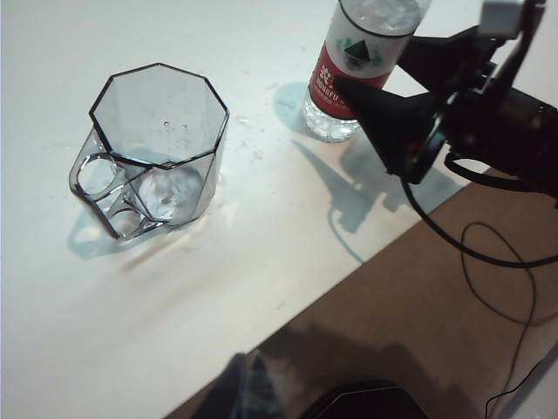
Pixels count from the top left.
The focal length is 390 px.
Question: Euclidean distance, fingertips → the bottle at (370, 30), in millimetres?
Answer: 262

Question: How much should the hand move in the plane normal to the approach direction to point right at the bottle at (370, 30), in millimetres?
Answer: right: 67, up: 54

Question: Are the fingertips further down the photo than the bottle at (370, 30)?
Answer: yes

